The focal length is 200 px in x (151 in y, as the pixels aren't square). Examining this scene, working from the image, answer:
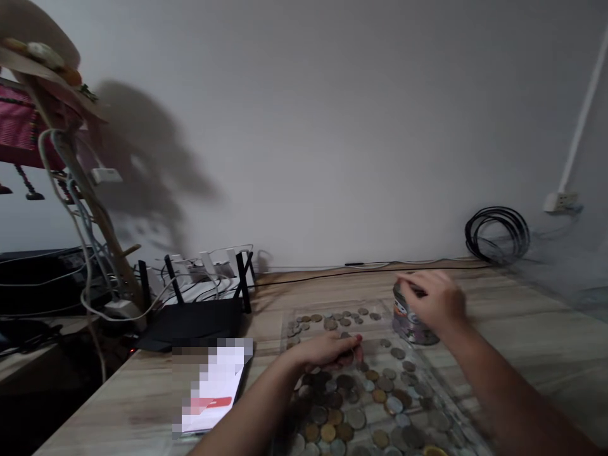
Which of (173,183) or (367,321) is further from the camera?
(173,183)

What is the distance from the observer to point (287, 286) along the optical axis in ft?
2.212

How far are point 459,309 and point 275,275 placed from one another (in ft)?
1.930

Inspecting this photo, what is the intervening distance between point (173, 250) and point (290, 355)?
656mm

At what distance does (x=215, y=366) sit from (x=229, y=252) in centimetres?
35.8

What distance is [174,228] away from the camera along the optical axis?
0.717 meters

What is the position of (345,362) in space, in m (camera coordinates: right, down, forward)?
(0.068, 0.293, 0.328)

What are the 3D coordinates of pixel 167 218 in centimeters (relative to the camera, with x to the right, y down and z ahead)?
(-46.6, -4.2, 70.5)

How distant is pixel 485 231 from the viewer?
772 millimetres

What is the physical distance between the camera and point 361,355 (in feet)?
1.075

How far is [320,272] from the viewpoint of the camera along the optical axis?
2.460ft

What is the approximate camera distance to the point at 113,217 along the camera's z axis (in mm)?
723

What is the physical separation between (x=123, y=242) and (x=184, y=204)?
33.4cm

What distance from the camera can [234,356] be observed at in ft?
1.426

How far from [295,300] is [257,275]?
24.1 centimetres

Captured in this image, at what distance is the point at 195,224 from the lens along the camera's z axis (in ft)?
2.382

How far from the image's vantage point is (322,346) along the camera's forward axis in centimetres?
30.2

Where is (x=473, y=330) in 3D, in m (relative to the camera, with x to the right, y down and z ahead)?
(0.225, 0.180, 0.258)

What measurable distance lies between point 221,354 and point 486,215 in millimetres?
1010

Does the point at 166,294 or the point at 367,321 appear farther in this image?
the point at 166,294
